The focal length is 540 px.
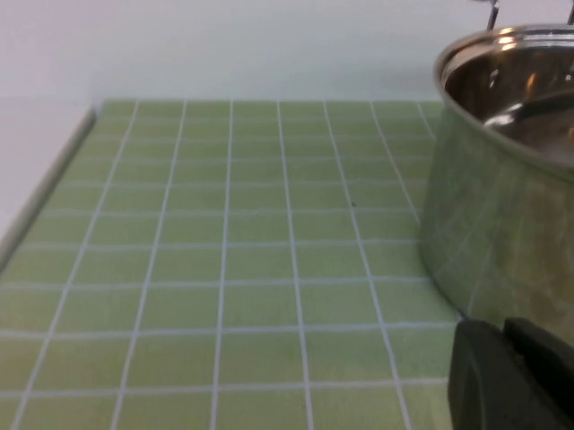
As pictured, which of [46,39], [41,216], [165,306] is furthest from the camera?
[46,39]

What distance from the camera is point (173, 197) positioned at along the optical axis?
0.447m

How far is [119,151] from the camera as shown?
19.90 inches

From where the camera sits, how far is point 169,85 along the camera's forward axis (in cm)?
58.6

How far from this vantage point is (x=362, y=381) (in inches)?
11.92

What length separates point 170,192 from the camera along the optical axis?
453 mm

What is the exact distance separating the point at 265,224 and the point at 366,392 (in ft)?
0.535

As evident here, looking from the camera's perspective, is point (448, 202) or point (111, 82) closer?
point (448, 202)

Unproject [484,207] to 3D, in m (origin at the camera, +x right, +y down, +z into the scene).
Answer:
(0.108, -0.008, 0.292)

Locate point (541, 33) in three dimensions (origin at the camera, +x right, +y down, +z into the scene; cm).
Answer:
(18.0, -13.2, 38.2)

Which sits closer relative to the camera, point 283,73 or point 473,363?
point 473,363

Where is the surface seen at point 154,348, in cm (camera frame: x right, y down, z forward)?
(-7.6, 7.4, 32.0)

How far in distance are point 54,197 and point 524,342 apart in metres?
0.417

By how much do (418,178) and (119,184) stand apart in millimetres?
257

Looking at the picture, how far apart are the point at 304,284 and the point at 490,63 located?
201 mm

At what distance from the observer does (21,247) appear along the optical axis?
15.49 inches

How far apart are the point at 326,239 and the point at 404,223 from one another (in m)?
0.065

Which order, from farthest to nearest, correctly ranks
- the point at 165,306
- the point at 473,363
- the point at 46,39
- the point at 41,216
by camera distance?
the point at 46,39
the point at 41,216
the point at 165,306
the point at 473,363

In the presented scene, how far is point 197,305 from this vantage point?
1.141ft

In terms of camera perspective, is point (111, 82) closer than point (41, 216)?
No

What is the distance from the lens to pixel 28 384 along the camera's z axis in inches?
11.73

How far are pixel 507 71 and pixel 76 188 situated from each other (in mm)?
348

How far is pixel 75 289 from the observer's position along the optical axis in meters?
0.358
